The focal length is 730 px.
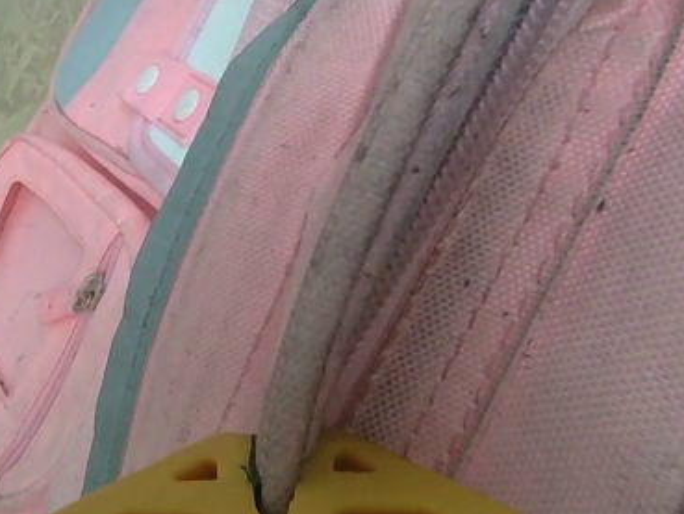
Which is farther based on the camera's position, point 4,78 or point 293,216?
point 4,78

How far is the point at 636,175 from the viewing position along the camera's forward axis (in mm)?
92

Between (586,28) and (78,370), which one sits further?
(78,370)

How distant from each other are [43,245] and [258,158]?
217mm

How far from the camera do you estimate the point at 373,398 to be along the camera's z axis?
9.0 cm

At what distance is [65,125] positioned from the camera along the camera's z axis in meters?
0.305

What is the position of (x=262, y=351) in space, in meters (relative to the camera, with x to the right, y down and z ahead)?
(-0.011, 0.012, 0.096)

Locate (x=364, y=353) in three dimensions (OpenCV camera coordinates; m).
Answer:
(0.002, 0.011, 0.087)

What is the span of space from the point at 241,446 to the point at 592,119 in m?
0.059

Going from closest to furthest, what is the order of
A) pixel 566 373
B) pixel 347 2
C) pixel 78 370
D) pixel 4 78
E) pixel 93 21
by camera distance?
pixel 566 373 < pixel 347 2 < pixel 78 370 < pixel 93 21 < pixel 4 78

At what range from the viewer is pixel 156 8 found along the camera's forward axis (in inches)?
11.20

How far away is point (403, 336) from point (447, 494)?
0.068 feet

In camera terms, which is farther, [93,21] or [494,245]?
[93,21]

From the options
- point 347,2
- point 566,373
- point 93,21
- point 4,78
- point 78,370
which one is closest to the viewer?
point 566,373

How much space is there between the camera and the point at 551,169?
9.3 cm

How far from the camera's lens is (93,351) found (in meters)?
0.250

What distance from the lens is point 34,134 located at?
1.033 ft

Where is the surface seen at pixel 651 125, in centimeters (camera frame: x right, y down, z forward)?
(3.9, -1.7, 9.4)

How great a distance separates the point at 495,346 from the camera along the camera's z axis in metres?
0.091

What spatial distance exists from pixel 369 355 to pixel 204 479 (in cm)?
2.4

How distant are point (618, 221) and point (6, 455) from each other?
24.8 centimetres

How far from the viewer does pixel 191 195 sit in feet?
0.381
